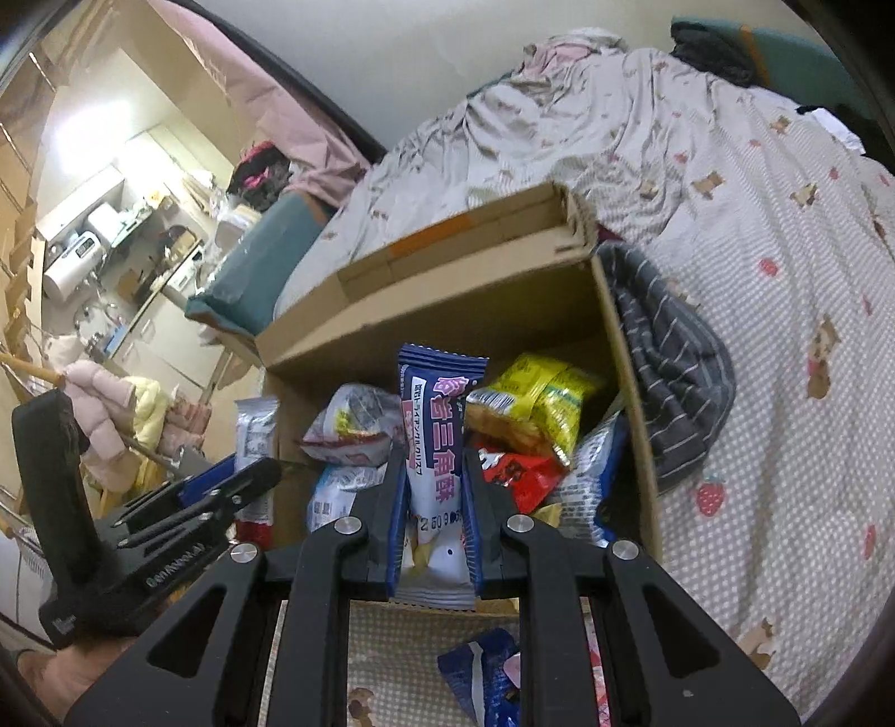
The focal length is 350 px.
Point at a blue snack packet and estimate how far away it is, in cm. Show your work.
Pixel: (436, 379)
Edge pixels: (415, 519), (444, 352)
Size in the image = √((444 - 415)² + (519 - 352)²) = 169 px
True size ≈ 5.6 cm
Distance from the camera = focal length · true size / size in the image = 350 · 5.6 / 169 = 11.6 cm
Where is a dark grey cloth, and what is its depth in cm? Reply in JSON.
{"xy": [682, 364], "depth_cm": 19.0}
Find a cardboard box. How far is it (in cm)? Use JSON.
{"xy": [504, 278], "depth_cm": 19.5}
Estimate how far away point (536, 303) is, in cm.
21.5
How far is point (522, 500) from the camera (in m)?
0.172
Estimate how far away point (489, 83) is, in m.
1.035
